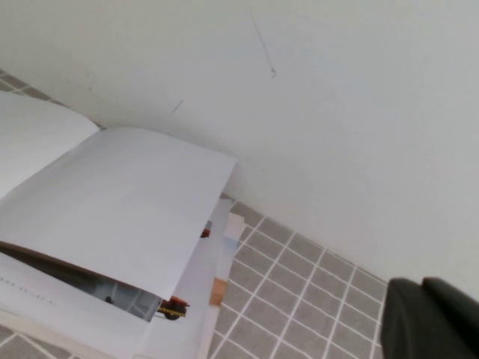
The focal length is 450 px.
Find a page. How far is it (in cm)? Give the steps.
Pixel: (120, 209)
Edge pixels: (39, 172), (202, 229)
Span in the image = sqrt((202 - 39)^2 + (229 - 172)^2) = 173 px
Real span: about 18.6 cm
Depth = focal length * real span / span in the image = 450 * 18.6 / 173 = 48.4 cm
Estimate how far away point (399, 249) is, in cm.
53.2
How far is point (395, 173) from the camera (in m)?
0.50
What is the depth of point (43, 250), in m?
0.39
